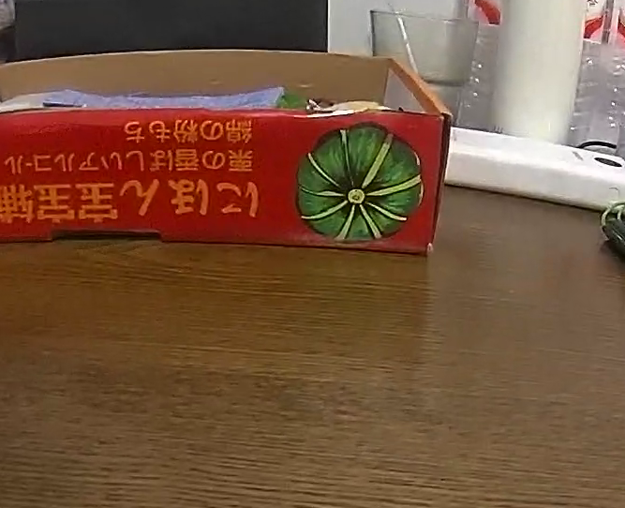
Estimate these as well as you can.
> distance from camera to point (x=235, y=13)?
The depth of point (x=235, y=13) is 20.5 in.
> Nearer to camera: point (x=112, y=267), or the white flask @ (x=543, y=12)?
Between point (x=112, y=267) and the white flask @ (x=543, y=12), the one that comes first in depth is point (x=112, y=267).
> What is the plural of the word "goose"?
It is "geese".
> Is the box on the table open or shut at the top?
The box is open at the top, with things showing inside.
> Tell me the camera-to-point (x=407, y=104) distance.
The range from the camera to point (x=407, y=104) is 16.8 in.
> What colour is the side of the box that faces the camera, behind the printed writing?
The side of the box facing the camera is red.
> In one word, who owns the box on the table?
Unknown
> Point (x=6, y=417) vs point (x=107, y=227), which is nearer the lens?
Depth-wise, of point (x=6, y=417) and point (x=107, y=227), the nearer is point (x=6, y=417).
